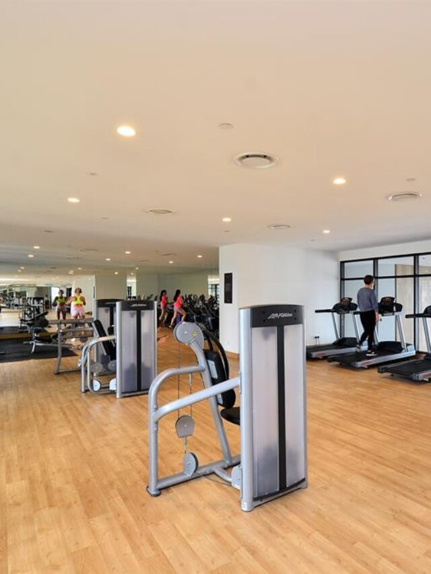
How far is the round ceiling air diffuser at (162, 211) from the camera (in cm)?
485.5
